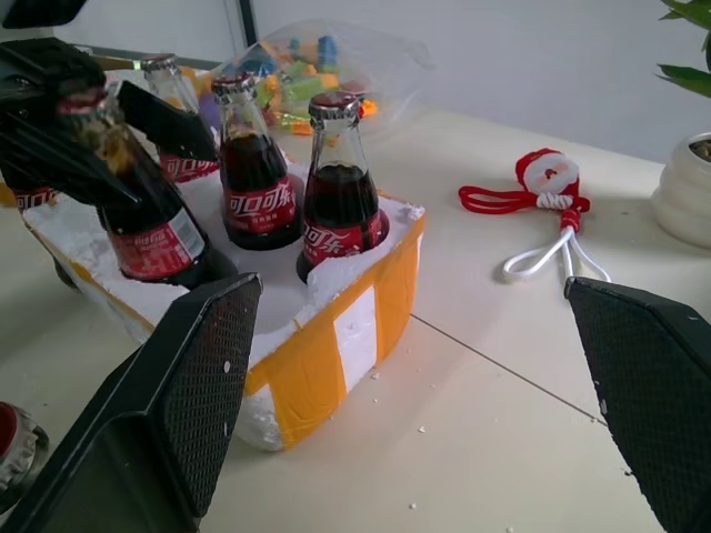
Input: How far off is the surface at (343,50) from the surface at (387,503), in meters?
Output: 0.683 metres.
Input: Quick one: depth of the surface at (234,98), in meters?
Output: 0.278 metres.
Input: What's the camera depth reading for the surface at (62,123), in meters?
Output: 0.202 metres.
